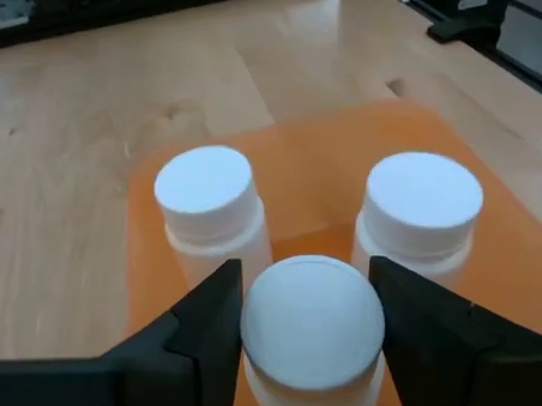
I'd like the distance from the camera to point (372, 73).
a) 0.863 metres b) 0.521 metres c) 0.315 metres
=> c)
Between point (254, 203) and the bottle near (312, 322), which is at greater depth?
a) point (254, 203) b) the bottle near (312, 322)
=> a)
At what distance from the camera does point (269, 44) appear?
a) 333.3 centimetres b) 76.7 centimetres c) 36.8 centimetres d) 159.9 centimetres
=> c)
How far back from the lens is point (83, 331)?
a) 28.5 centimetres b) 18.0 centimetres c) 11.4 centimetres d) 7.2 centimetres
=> b)
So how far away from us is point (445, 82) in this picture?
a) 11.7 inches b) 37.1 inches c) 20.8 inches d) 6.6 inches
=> a)
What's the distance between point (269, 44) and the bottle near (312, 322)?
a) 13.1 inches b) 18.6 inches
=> a)
